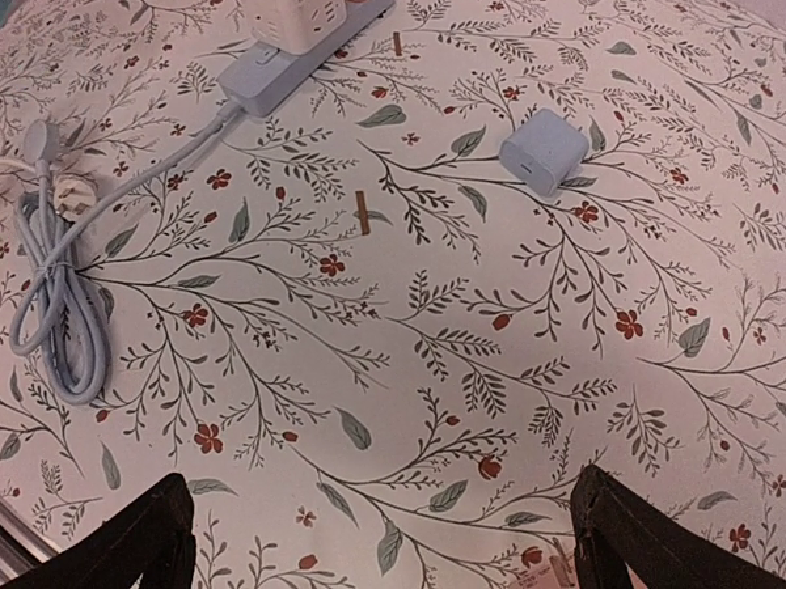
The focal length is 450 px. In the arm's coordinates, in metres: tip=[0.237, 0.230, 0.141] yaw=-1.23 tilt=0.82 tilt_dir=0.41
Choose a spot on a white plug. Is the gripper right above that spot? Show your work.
White plug: at (291, 0)
Where the gripper would land: (400, 469)
Offset right in the picture: about -0.056 m
Offset up in the picture: about 0.268 m
Picture right, in the arm's axes = (cos(yaw), sin(yaw)) = (cos(-1.23), sin(-1.23)) = (0.334, -0.942)
Picture up, in the arm's axes = (-sin(yaw), cos(yaw)) = (0.942, 0.334)
Move = offset right * picture right + offset up * picture up = -0.056 * (0.334, -0.942) + 0.268 * (0.942, 0.334) = (0.234, 0.142) m
Goal = tip + move = (0.237, 0.230) + (0.234, 0.142) = (0.471, 0.372) m
Distance to move = sqrt(0.234^2 + 0.142^2) = 0.274 m
Lined up (within 0.02 m)? 0.274 >= 0.02, so no
